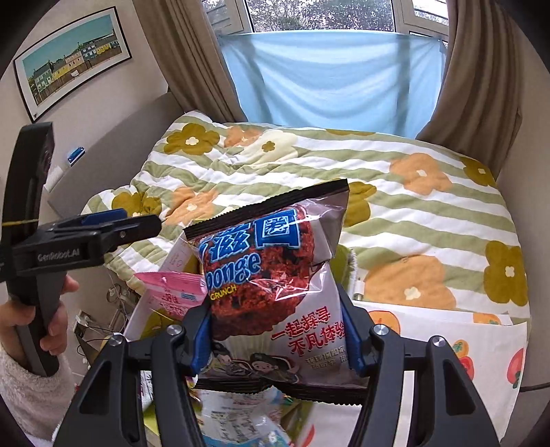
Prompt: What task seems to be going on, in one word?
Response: Packing

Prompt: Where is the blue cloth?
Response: The blue cloth is hanging over the window, between the brown curtains.

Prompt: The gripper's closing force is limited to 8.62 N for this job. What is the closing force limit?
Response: The closing force limit is 8.62 N.

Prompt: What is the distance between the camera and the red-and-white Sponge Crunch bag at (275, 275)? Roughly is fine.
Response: 9 cm

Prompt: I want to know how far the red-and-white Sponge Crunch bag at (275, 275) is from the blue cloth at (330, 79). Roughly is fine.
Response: 126 cm

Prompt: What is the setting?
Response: It looks like a bedroom with a floral-patterned bed.

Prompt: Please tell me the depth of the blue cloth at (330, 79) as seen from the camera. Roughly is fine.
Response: 93 cm

